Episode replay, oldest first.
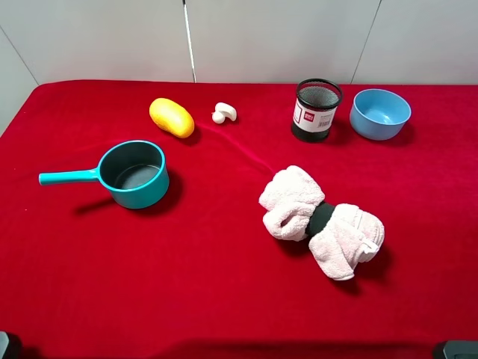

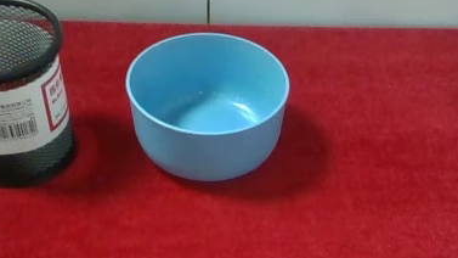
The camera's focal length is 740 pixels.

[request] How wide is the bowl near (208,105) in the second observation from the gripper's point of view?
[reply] ~0.111 m.
